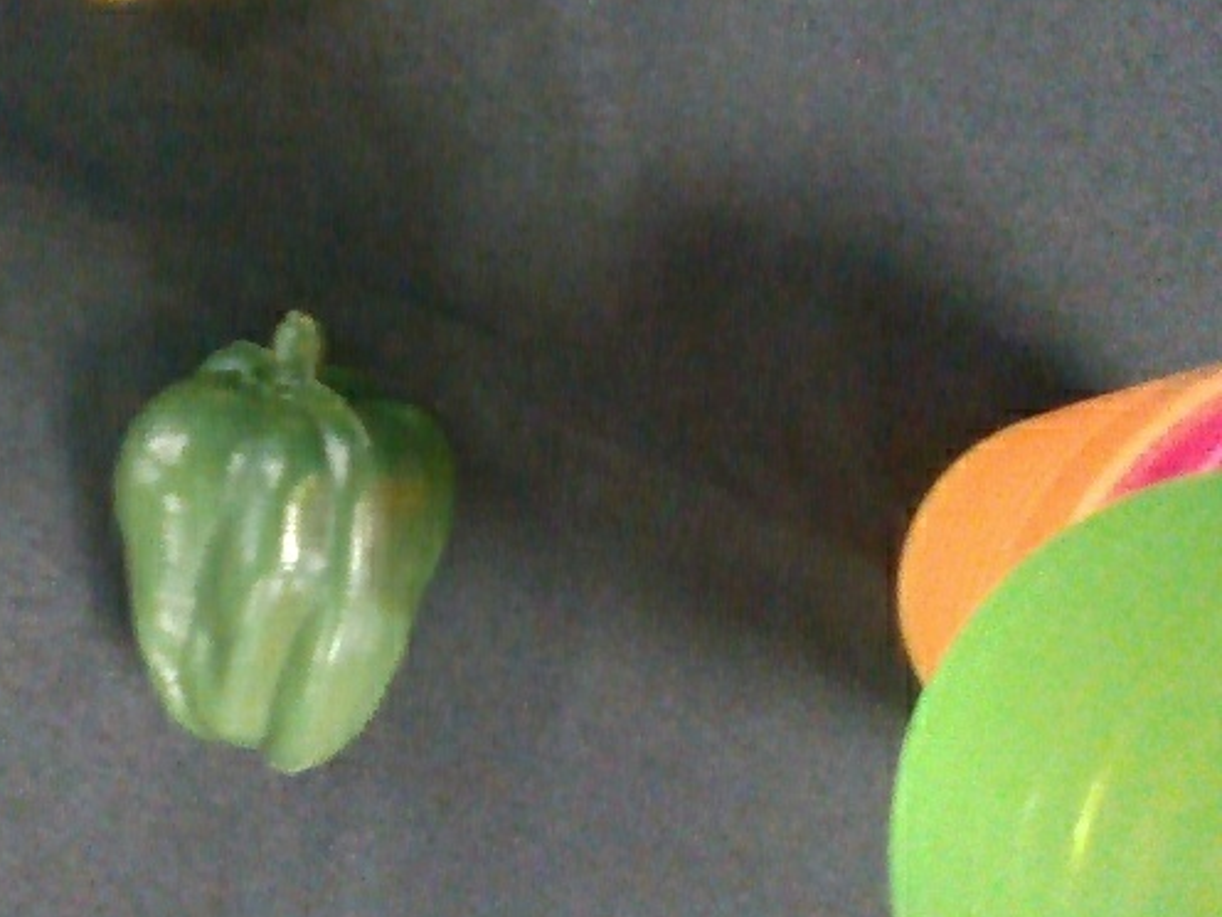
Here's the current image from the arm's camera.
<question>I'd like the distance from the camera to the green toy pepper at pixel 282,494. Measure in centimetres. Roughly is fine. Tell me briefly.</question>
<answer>The distance from the camera to the green toy pepper at pixel 282,494 is 20 cm.</answer>
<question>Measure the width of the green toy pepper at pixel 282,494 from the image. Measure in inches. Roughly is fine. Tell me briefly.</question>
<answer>In reality, the green toy pepper at pixel 282,494 is 2 in wide.</answer>
